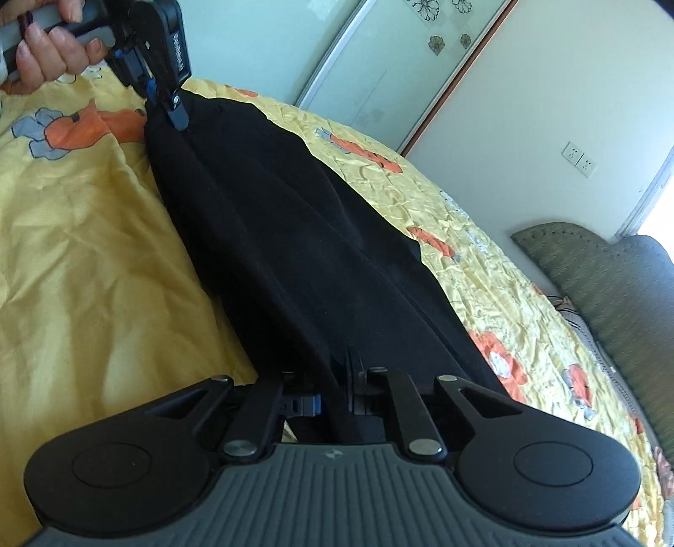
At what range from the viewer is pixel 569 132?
105.1 centimetres

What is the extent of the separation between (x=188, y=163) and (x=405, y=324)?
0.172 meters

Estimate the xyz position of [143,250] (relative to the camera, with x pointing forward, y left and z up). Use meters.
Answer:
(0.138, 0.096, 0.015)

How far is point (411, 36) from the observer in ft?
3.203

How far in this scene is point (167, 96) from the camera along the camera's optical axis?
0.197m

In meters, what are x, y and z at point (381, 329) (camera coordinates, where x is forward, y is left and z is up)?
(0.179, -0.028, -0.028)

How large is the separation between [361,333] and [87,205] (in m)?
0.175

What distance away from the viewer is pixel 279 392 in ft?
0.270

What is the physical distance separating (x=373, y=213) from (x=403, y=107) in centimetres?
132.0

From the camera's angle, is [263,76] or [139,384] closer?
[139,384]

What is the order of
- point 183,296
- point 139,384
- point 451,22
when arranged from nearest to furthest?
1. point 139,384
2. point 183,296
3. point 451,22

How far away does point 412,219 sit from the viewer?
44.8cm

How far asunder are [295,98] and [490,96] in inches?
40.09

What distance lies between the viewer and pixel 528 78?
1107 millimetres

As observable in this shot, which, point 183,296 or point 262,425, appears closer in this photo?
point 262,425

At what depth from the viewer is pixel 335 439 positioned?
113 mm

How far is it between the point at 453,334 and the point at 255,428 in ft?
0.711

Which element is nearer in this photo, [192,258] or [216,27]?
[192,258]

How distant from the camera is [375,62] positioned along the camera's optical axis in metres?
1.014

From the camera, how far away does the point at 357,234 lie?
279 millimetres

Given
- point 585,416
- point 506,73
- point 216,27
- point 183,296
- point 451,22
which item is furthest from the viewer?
point 506,73

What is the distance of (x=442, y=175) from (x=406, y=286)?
4.806ft

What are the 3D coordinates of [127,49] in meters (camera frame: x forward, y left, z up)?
(0.166, 0.171, 0.193)
